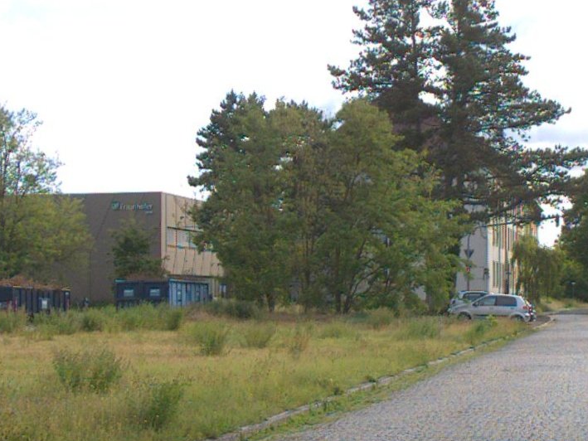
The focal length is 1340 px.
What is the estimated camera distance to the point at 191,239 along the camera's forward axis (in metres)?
64.6

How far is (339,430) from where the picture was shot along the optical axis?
15.5 metres

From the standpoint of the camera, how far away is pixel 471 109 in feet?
255

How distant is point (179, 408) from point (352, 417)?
416 centimetres

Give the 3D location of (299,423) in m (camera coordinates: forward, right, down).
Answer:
(17.10, 0.07, 2.48)

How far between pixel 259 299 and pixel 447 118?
2015 centimetres

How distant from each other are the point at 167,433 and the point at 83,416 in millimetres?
897

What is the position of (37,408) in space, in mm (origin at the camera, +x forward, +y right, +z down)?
(13684, -2631, 1837)

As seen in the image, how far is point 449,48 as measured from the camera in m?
80.5

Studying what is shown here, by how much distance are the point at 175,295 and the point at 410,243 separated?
39.9 ft

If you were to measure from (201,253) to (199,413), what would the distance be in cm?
4897

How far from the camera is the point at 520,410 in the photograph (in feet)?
56.6

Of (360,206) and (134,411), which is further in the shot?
(360,206)

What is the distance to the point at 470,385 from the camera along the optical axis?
888 inches

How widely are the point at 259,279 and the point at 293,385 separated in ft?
141

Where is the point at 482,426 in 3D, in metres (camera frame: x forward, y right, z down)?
(15.29, 2.17, 2.26)

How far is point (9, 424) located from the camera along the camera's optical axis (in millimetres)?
12177

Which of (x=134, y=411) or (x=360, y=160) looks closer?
(x=134, y=411)

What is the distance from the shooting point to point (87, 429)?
1243 cm

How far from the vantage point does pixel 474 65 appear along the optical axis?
79.1 m
